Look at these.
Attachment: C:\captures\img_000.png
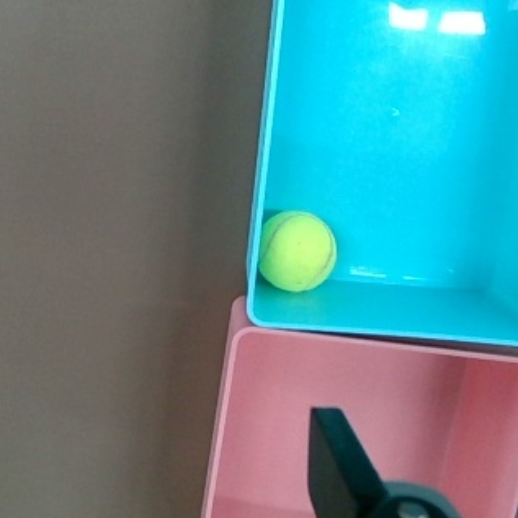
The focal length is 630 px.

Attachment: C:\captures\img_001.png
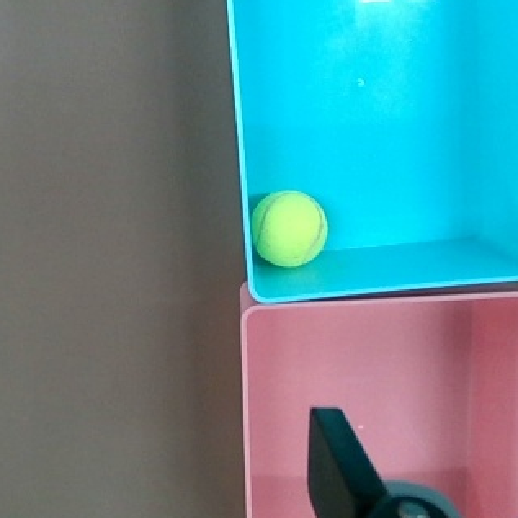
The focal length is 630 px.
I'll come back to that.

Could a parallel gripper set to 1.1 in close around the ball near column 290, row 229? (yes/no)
no
